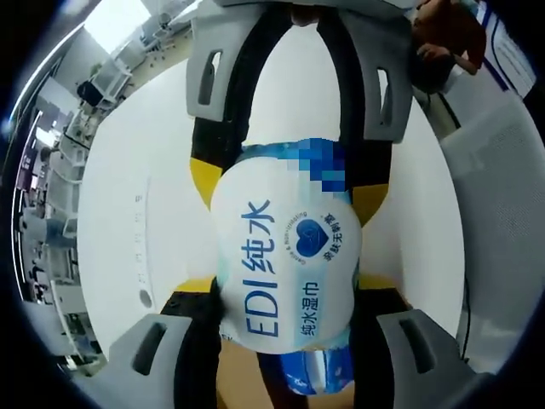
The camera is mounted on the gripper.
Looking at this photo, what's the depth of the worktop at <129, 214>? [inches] 12 in
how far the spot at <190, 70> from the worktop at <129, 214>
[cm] 40 cm
